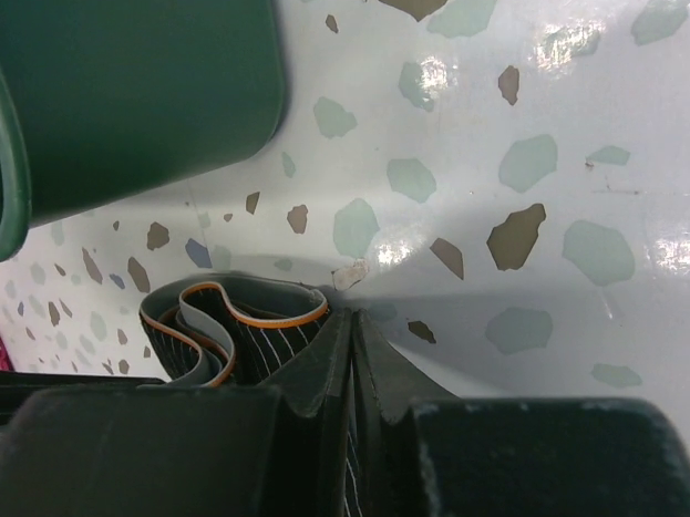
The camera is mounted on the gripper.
<question>Is distance camera to the spot at pixel <120, 96> smaller than 7 in?</question>
<answer>Yes</answer>
<question>What distance is the spot at pixel <138, 128> from the camera at? (in inches)</question>
<answer>Around 3.6 in</answer>
<question>Q: distance between the spot at pixel <657, 269> and the spot at pixel <558, 168>? (in inches)</question>
<answer>Around 1.3 in</answer>
<question>Tell me how far into the scene the spot at pixel <234, 11> sits, measured from the camera. (in inches)</question>
<answer>Around 4.4 in</answer>
